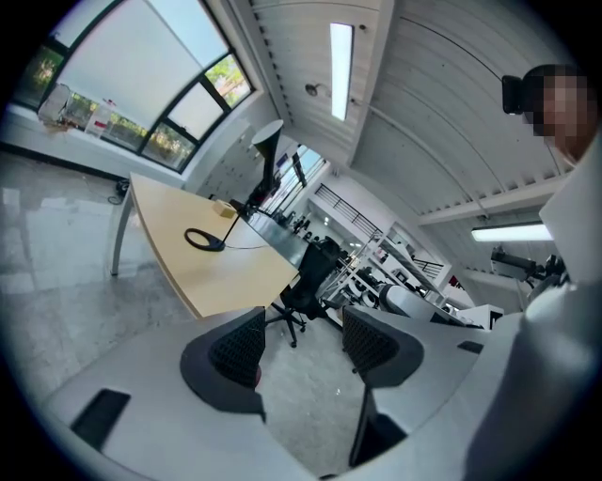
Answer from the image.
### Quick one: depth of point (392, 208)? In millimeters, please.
Approximately 2718 mm.

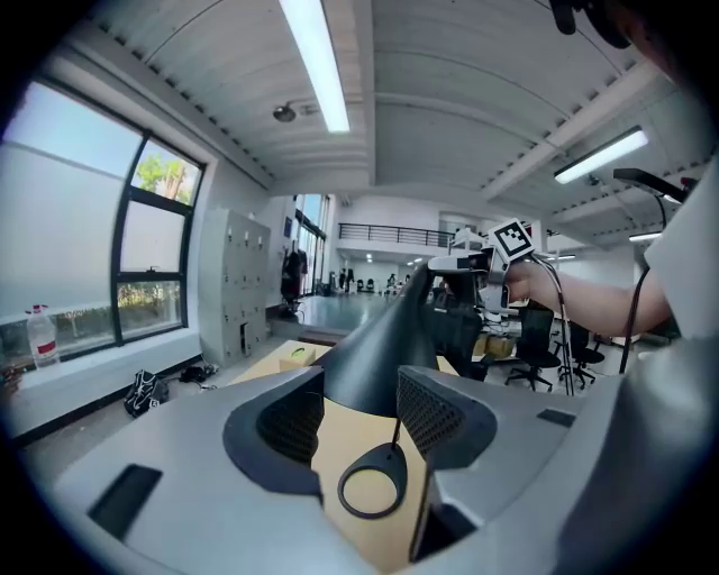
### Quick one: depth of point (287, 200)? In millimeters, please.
Approximately 3465 mm.

